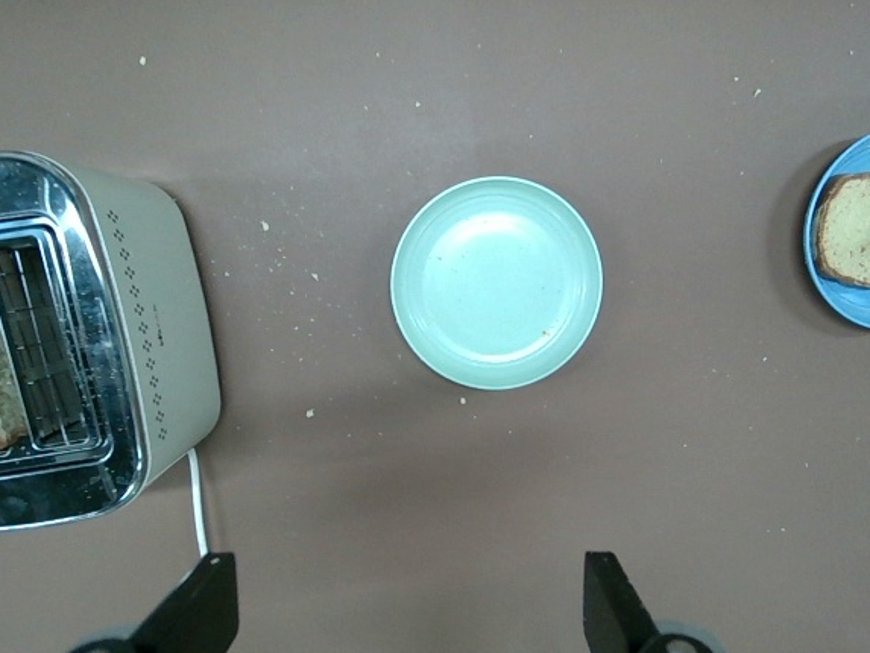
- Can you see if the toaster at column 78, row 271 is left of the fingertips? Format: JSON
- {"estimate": true}
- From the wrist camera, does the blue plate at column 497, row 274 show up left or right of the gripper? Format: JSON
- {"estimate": "right"}
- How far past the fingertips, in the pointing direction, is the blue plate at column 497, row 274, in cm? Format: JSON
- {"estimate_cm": 41.3}
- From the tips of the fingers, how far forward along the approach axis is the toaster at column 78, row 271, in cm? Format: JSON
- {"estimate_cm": 21.8}
